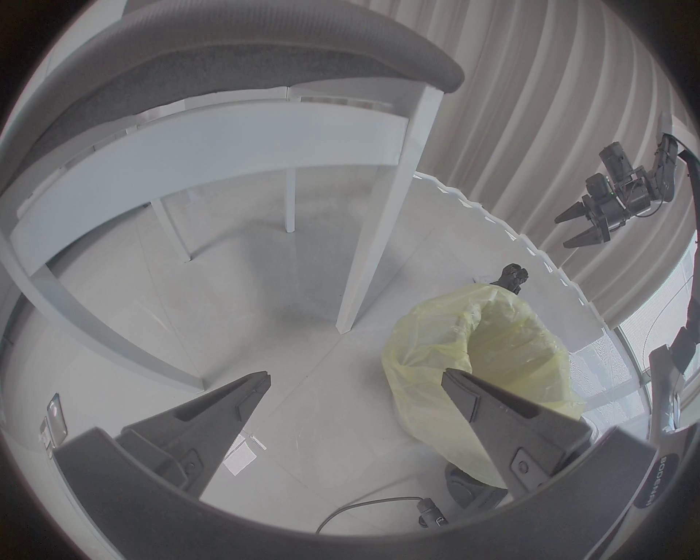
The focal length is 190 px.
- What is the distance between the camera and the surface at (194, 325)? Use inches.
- 13.7 in
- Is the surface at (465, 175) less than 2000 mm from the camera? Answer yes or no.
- yes
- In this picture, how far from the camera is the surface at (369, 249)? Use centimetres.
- 22.0 cm
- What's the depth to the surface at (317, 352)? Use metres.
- 0.376 m
